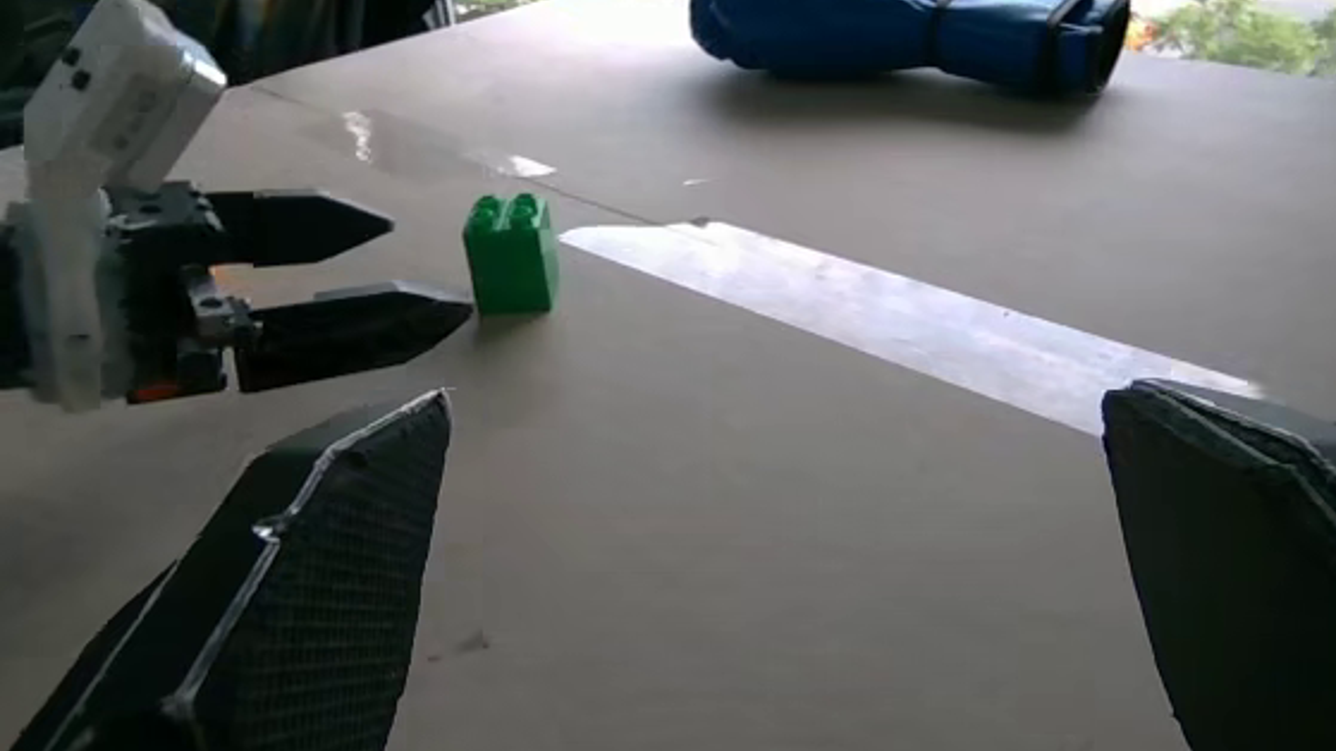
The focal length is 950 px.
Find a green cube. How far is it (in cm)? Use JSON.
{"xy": [515, 252], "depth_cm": 38.1}
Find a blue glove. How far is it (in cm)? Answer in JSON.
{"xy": [904, 1], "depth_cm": 58.9}
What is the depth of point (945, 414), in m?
0.313
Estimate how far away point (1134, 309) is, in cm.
35.7
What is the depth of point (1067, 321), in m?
0.354
